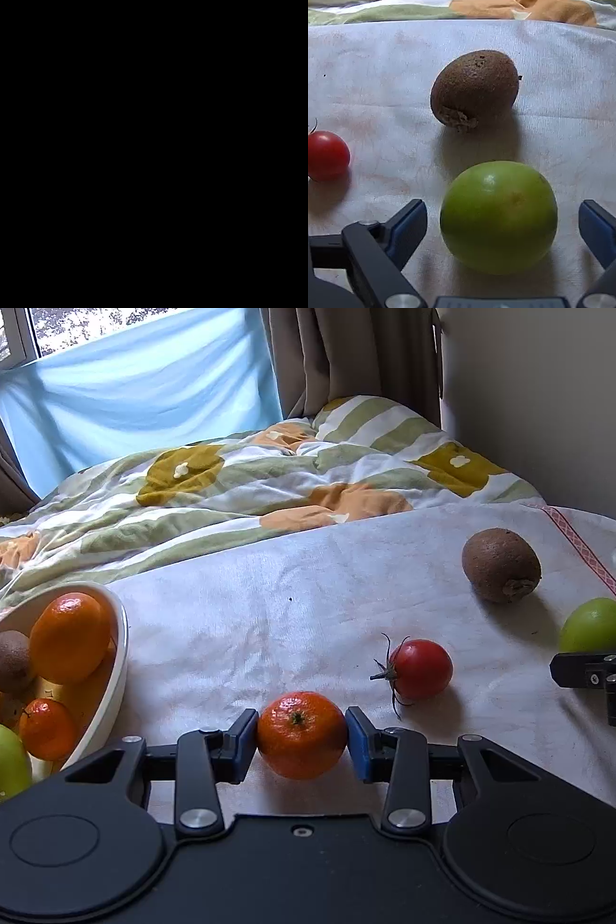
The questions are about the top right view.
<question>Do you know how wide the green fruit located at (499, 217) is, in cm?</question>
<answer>4.5 centimeters</answer>
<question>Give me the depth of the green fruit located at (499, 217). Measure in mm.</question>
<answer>112 millimeters</answer>
